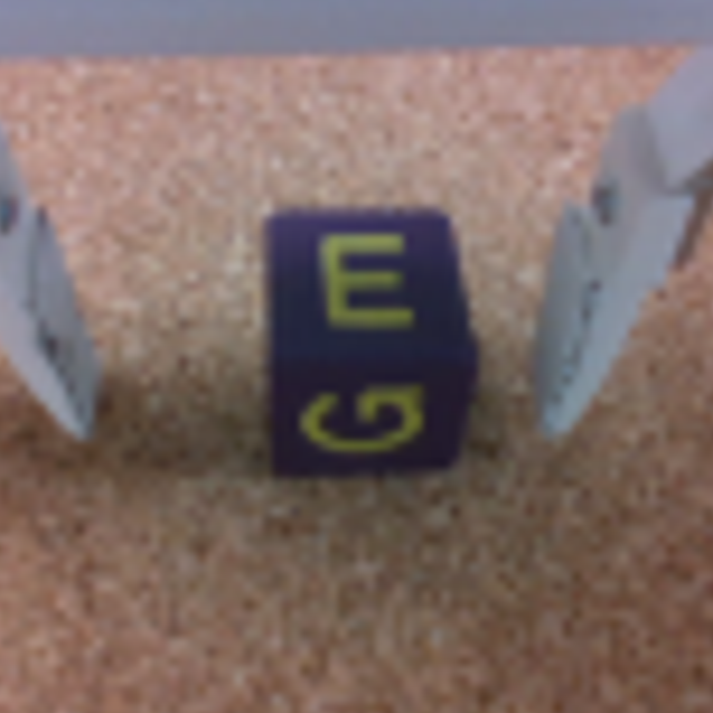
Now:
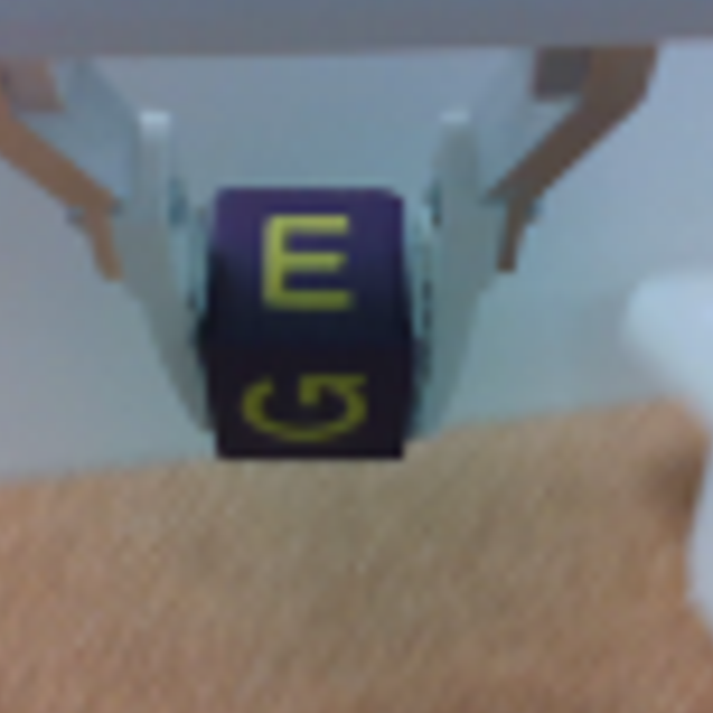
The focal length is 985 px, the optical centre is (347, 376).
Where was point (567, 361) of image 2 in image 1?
out of view
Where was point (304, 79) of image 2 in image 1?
out of view
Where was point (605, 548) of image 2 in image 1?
out of view
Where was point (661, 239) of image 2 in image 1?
out of view
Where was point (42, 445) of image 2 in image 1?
out of view
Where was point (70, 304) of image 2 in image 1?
out of view
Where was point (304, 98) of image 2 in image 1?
out of view
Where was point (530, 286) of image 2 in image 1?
out of view
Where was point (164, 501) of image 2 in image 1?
out of view
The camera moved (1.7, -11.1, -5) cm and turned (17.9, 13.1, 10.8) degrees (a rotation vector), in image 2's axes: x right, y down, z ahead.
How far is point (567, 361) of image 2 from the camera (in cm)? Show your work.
Match in image 1: out of view, so can't triangulate
Depth ≈ 42.8 cm
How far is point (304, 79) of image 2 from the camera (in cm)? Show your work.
Match in image 1: out of view, so can't triangulate
Depth ≈ 37.8 cm
